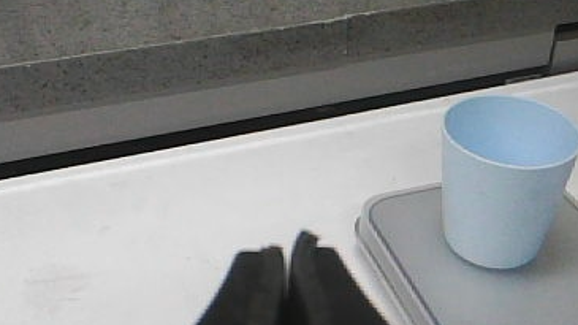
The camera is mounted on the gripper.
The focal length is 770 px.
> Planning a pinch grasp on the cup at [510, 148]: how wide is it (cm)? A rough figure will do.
About 6 centimeters across.
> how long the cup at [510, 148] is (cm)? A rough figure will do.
Roughly 10 centimeters at its longest.
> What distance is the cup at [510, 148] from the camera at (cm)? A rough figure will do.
About 47 centimeters.
